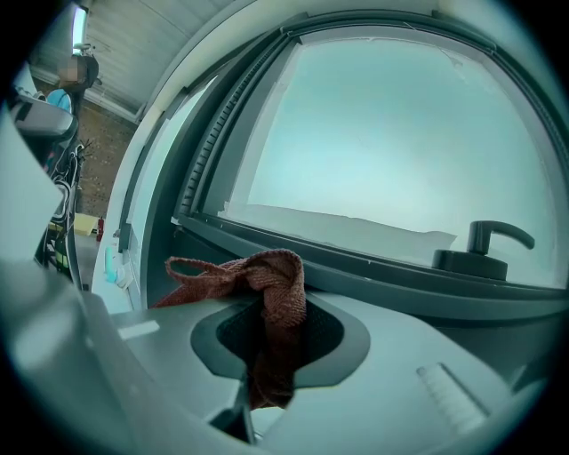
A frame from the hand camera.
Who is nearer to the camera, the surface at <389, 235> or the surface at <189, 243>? the surface at <389, 235>
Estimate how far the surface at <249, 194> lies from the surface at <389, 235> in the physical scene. around 9.0 inches
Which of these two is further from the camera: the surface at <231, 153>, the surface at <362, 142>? the surface at <231, 153>
